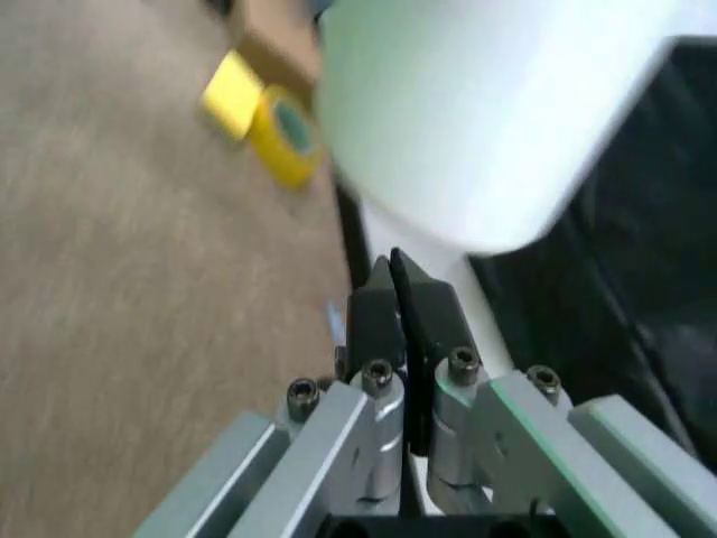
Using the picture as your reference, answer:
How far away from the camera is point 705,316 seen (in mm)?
295

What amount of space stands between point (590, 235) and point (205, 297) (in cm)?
40.7

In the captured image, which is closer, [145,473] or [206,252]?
[145,473]

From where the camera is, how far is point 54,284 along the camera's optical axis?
0.290m

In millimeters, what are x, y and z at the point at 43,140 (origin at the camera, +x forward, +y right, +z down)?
(327, -282, -89)

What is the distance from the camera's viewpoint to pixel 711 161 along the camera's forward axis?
1.044ft

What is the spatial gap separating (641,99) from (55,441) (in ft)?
1.784

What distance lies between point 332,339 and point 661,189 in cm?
39.4

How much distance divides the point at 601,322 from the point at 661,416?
0.076 metres

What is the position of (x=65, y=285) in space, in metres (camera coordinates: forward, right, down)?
(0.295, -0.236, 0.008)

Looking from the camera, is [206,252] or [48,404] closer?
[48,404]

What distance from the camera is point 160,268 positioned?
0.366 metres

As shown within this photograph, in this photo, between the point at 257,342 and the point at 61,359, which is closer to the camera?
the point at 61,359

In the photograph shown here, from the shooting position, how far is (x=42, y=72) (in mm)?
351

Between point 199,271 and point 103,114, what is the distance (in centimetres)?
15.9

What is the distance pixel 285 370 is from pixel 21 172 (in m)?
0.283

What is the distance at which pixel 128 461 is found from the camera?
280 mm

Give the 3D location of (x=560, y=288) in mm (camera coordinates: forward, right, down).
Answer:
(380, 218, 13)

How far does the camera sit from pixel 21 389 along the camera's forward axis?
25.0 centimetres

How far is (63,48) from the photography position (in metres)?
0.378

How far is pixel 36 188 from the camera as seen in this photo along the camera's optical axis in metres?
0.307
